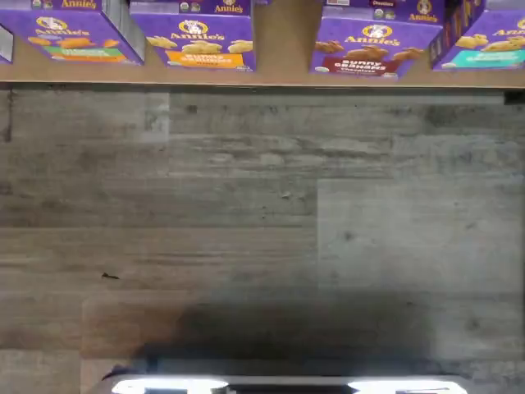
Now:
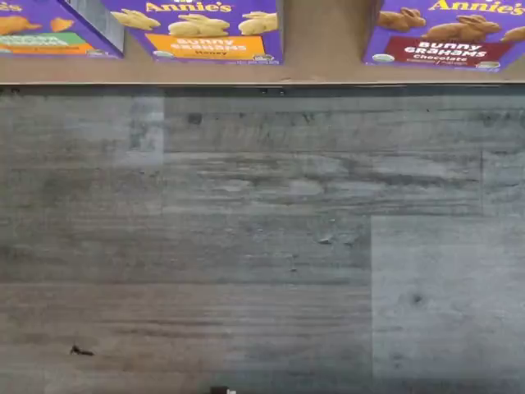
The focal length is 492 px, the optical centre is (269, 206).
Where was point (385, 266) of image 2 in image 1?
[326, 213]
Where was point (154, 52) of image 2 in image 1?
[168, 62]
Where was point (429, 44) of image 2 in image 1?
[349, 61]
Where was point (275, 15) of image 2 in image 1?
[251, 42]
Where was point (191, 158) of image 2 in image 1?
[189, 137]
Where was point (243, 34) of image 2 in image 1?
[230, 52]
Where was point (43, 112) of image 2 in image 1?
[80, 103]
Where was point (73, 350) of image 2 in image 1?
[103, 275]
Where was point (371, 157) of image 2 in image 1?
[317, 137]
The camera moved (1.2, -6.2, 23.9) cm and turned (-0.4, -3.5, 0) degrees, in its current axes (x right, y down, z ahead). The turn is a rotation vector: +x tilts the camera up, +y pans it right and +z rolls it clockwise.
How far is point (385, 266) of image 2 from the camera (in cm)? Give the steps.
Same point in image 1: (326, 213)
Lens distortion: small
Without the rotation = (326, 213) rotated by (0.4, 3.5, 0) degrees = (357, 210)
Parallax in y = 210 - 266 = -56 px
Pixels from centre = 210 - 206 = 4 px
Depth = (focal length × move down - pixels from centre × move ahead) / parallax = (492 × (-6.2) - 4 × 23.9) / (-56) = (-3050.4 - 95.6) / (-56) = -3146 / (-56) = 56.2 cm
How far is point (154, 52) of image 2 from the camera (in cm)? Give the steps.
Same point in image 1: (168, 62)
Lens distortion: small
Without the rotation = (168, 62) rotated by (0.4, 3.5, 0) degrees = (199, 60)
Parallax in x = 199 - 154 = 45 px
Pixels from centre = 199 - 269 = -70 px
Depth = (focal length × move right - pixels from centre × move ahead) / parallax = (492 × 1.2 - (-70) × 23.9) / 45 = (590.4 - (-1673)) / 45 = 2263.4 / 45 = 50.3 cm
